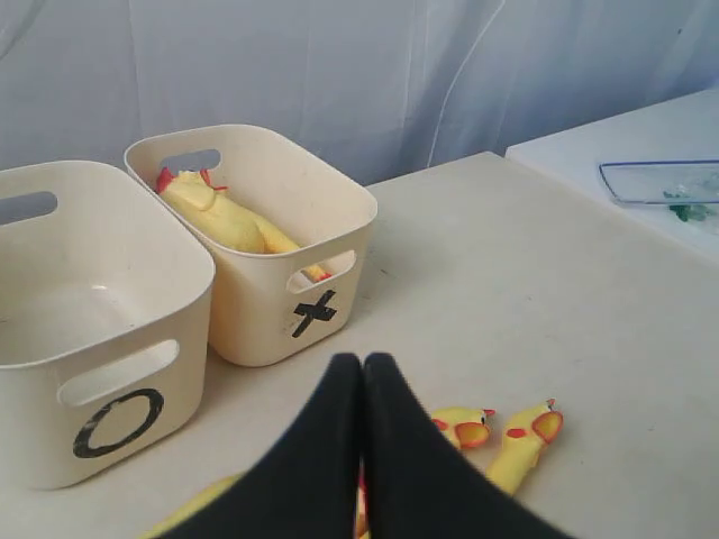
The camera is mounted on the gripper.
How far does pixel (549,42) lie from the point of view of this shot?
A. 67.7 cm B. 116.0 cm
B
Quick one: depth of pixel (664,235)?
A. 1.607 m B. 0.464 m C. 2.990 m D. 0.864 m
D
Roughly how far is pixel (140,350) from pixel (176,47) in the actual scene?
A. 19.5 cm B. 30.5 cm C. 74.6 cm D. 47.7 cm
D
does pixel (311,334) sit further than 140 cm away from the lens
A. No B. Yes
A
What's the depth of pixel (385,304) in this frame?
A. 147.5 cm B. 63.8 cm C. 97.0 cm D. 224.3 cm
B
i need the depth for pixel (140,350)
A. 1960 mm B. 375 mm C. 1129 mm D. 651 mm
B
